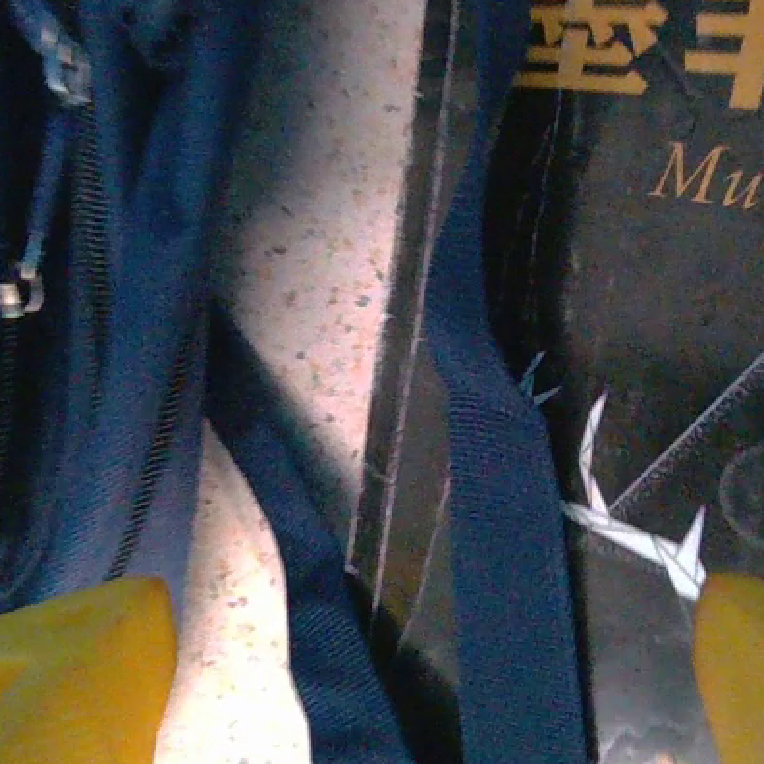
Question: Which way should I jog the tool to line it up with the bag strap near (496, 541), left or right?
Answer: Right.

Question: how much further does the gripper need to advance to be level with the bag strap near (496, 541)
(in centimetres) A rough figure will do.
Answer: 3 centimeters.

